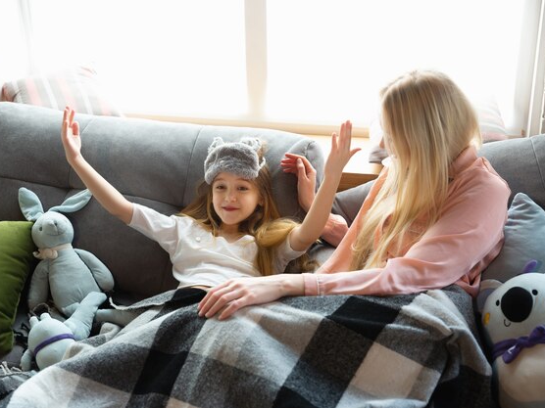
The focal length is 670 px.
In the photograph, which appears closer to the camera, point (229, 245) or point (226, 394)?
point (226, 394)

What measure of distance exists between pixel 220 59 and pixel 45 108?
0.72 meters

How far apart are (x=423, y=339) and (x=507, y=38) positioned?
1415 mm

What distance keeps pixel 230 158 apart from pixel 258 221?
22 cm

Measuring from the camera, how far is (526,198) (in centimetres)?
179

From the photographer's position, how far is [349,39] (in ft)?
8.32

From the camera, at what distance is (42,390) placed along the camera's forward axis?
148cm

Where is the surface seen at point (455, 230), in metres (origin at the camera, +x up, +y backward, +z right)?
(-0.06, -1.58, 0.43)

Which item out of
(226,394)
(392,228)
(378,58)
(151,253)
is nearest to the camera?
(226,394)

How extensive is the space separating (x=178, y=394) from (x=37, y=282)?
31.5 inches

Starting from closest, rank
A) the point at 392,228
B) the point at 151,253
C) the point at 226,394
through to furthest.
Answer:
the point at 226,394, the point at 392,228, the point at 151,253

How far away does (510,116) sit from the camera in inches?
97.3

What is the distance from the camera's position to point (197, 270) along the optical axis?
75.8 inches

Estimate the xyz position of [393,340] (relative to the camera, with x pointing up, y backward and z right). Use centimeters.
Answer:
(-29, -144, 26)

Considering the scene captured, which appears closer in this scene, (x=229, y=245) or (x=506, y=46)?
(x=229, y=245)

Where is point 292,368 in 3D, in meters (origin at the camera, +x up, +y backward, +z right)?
(-0.35, -1.42, 0.04)

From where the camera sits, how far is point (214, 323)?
5.01 feet

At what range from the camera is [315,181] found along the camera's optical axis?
196 cm

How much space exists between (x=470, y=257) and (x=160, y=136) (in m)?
1.06

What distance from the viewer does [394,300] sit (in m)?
1.52

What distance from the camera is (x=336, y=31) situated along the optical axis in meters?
2.54

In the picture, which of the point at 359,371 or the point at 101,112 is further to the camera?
the point at 101,112

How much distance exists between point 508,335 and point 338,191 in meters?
0.94
